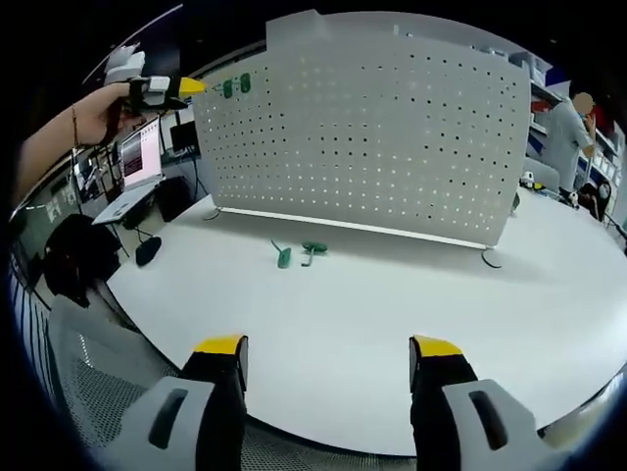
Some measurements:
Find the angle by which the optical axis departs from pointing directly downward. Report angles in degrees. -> 55
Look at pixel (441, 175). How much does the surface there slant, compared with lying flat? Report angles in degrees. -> 90
